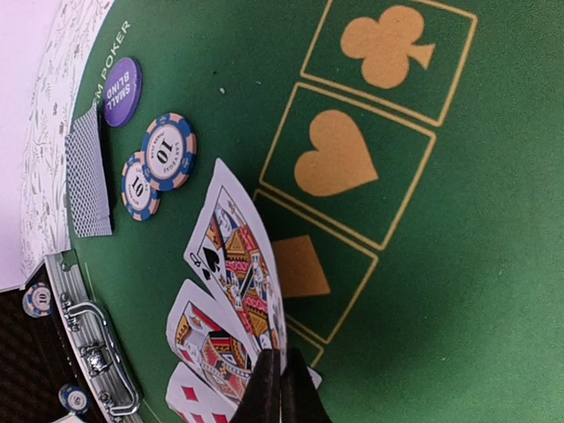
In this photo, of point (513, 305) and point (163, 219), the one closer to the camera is point (513, 305).
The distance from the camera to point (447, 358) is 8.7 cm.
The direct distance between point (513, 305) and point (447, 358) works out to 3.0 cm.
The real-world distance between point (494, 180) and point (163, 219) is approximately 15.1 cm.
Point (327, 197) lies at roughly 10.6 cm from the camera.
